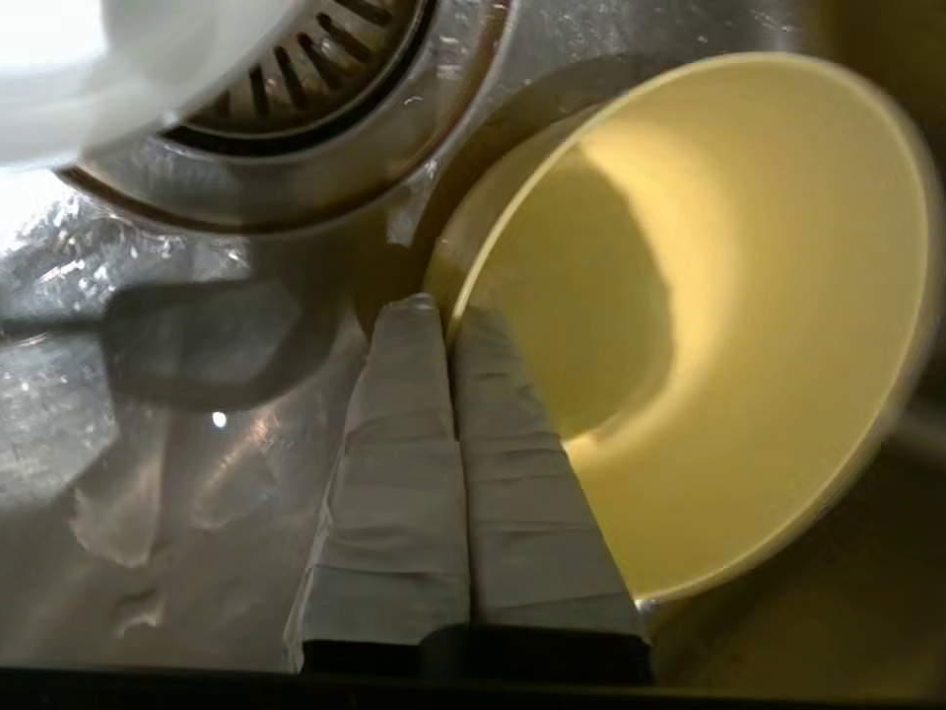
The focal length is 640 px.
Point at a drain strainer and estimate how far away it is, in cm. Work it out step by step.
Pixel: (269, 114)
Edge pixels: (278, 44), (349, 123)
Span in pixels = √((349 - 278)² + (123 - 44)²) = 106 px
True span ≈ 2.2 cm
Depth = focal length × true span / span in pixels = 640 × 2.2 / 106 = 13.3 cm
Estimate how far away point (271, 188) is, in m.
0.147
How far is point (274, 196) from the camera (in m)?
0.148
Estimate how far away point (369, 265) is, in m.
0.171
